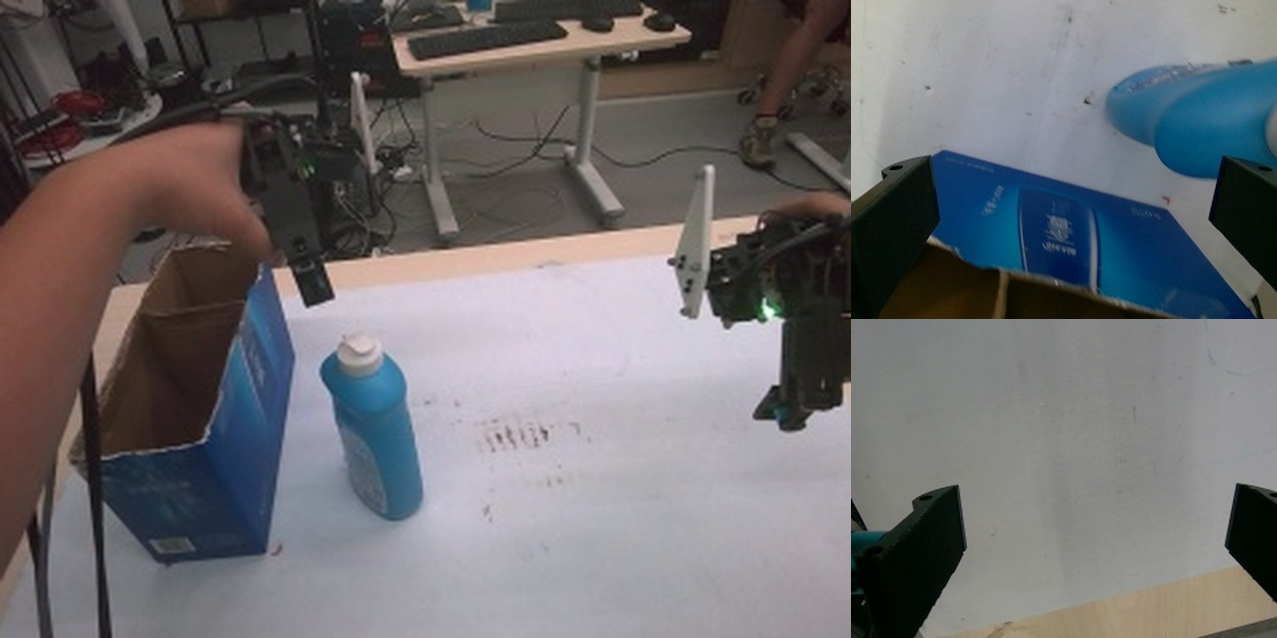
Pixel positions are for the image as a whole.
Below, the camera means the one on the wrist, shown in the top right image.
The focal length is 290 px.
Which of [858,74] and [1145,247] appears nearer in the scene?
[1145,247]

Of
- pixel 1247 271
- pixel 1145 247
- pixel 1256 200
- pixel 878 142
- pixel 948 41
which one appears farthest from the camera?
pixel 1247 271

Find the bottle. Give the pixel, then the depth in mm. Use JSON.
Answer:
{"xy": [1220, 127], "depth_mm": 126}

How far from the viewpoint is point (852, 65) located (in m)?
0.263

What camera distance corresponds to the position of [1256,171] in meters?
0.084

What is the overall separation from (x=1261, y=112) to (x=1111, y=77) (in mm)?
173

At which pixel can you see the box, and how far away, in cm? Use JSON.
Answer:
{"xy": [1079, 233], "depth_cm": 20.4}

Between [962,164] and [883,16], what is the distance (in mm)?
152

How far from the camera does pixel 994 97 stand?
0.277 metres

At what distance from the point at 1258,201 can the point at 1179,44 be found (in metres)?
0.230

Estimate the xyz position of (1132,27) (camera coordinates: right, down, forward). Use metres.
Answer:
(0.062, -0.121, 0.266)

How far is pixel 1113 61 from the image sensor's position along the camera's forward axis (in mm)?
274

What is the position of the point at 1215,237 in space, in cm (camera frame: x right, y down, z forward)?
(16.8, 8.7, 33.0)

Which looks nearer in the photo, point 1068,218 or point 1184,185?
point 1068,218

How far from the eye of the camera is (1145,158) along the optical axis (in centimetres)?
30.1

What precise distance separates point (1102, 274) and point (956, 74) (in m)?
0.219

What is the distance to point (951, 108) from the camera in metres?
0.278

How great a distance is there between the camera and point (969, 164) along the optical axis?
0.885 ft

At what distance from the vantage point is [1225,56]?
0.909 ft
